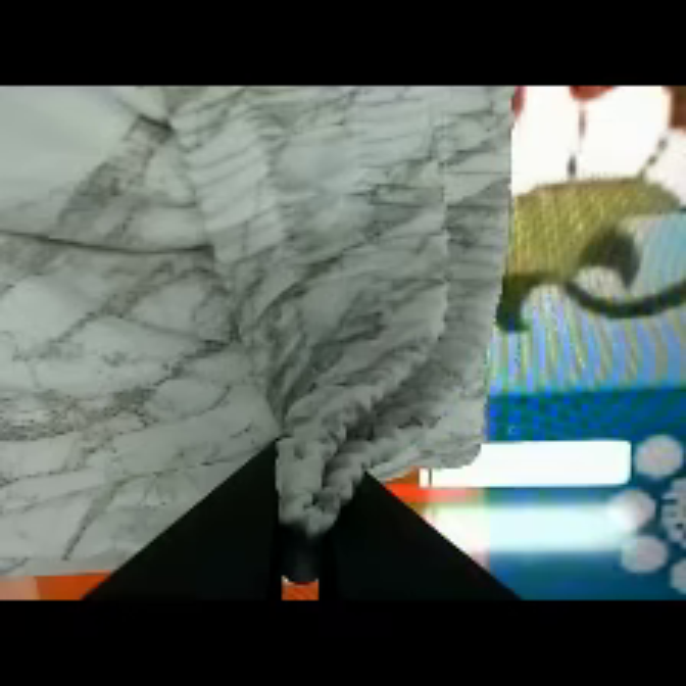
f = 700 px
Depth to pixel (x=592, y=108), please. Report lengths in m. Leave out the unit.
Answer:
0.167
Find the depth of pixel (x=620, y=549). Report lengths in m. Leave out the unit.
Answer:
0.213
Could you work out the distance between pixel (x=546, y=310) and pixel (x=565, y=114) in m? Leave out the unit.
Answer:
0.049
